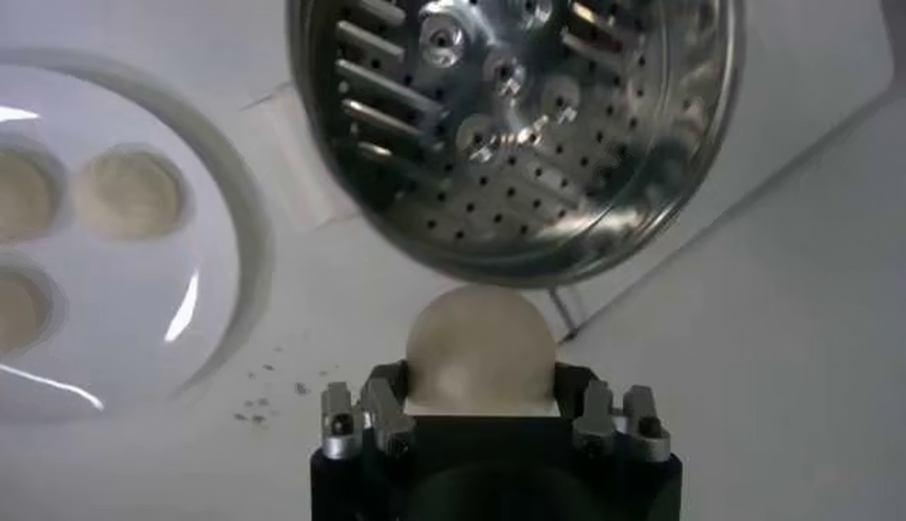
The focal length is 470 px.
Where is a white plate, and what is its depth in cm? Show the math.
Position in the image: (146, 295)
Edge pixels: (119, 96), (119, 411)
Apparent size = 411 - 96 = 315 px
Physical size: about 30.0 cm
Depth = focal length * physical size / apparent size = 470 * 30.0 / 315 = 44.8 cm
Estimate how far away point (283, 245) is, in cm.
48.0
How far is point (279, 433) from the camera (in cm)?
52.2
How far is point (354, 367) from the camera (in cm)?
52.7
